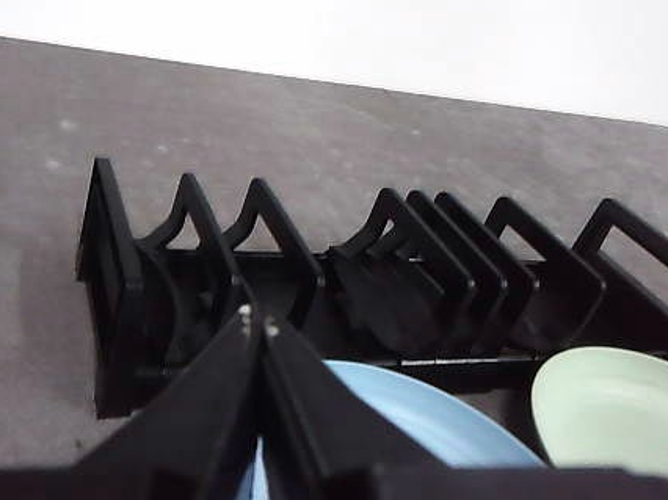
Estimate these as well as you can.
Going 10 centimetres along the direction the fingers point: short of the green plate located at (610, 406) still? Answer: Yep.
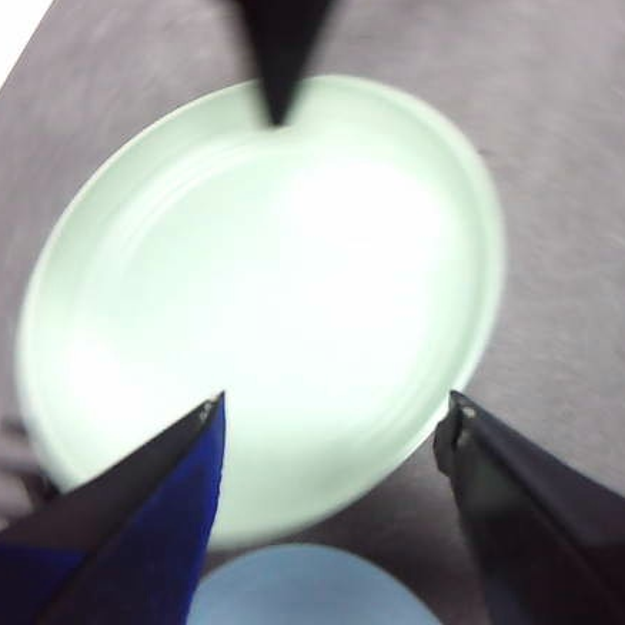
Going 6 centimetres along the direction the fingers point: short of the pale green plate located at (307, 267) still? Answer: Yep.
